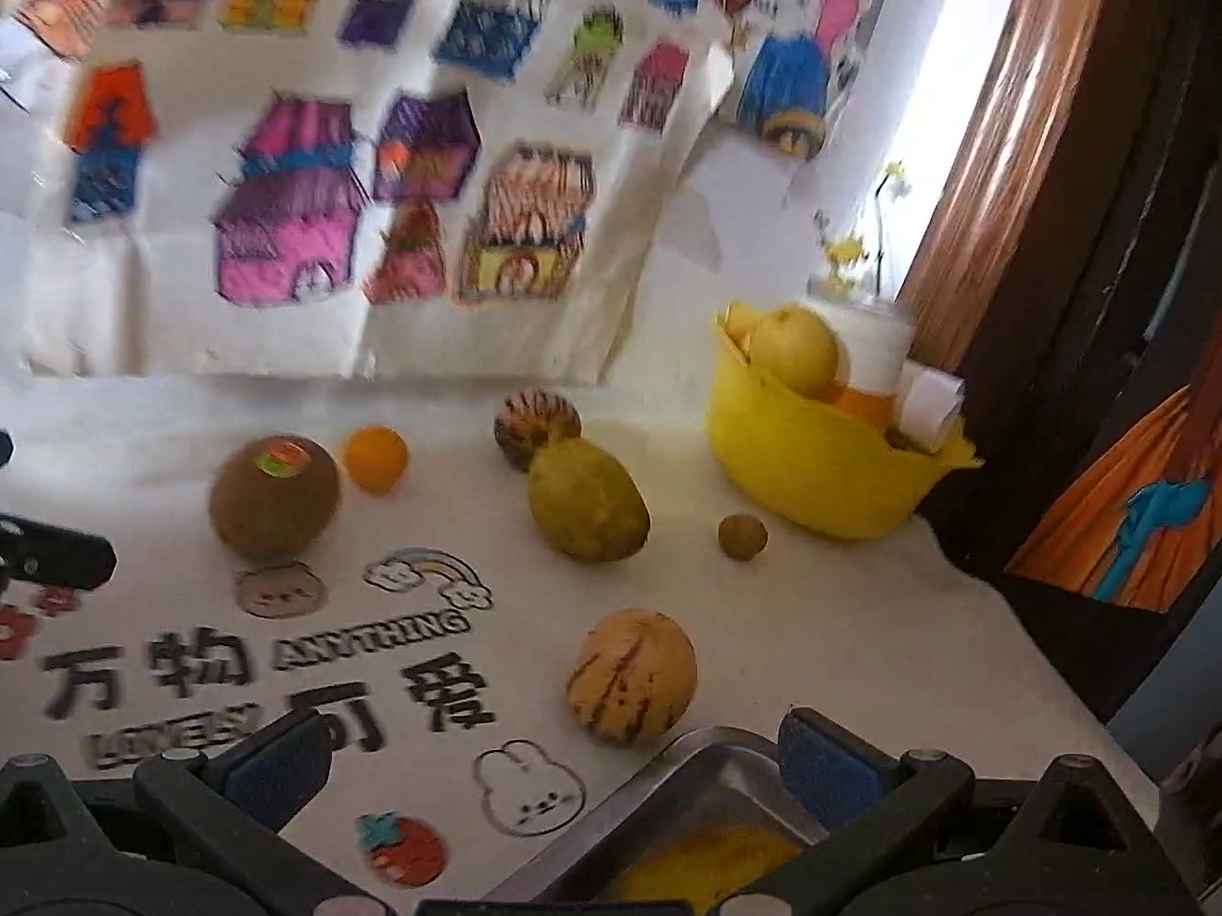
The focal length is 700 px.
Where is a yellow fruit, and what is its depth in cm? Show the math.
Position in the image: (630, 684)
Edge pixels: (603, 738), (665, 616)
Size in the image = sqrt((665 - 603)**2 + (738 - 616)**2) = 137 px
Actual size ~ 5.2 cm
Depth = focal length * actual size / size in the image = 700 * 5.2 / 137 = 26.6 cm
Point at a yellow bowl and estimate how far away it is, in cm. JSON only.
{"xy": [795, 454], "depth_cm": 40.7}
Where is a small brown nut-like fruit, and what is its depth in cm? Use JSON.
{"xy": [739, 533], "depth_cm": 39.7}
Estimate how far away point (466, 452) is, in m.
0.409
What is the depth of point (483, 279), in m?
0.382
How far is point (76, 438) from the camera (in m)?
0.305
